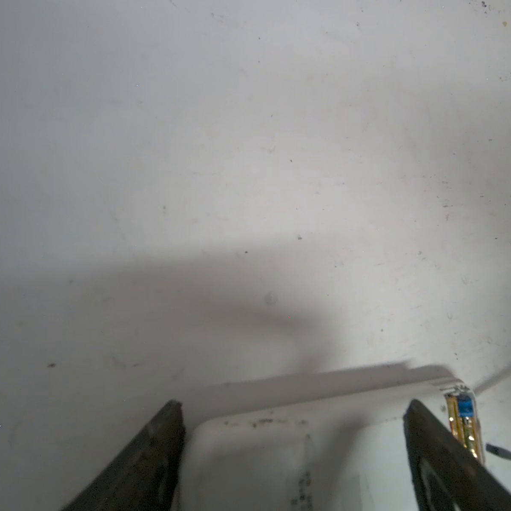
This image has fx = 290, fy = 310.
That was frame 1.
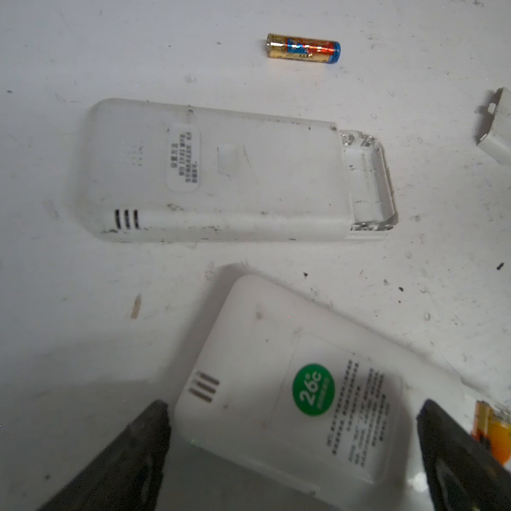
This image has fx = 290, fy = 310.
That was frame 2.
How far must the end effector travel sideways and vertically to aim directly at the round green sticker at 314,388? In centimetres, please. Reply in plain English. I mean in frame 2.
It needs 0.8 cm right and 0.5 cm up.
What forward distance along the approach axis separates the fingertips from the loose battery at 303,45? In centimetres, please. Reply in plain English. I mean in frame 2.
The loose battery at 303,45 is 12.7 cm ahead.
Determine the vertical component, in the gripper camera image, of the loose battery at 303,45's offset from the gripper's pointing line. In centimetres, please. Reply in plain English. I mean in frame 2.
About 11.0 cm up.
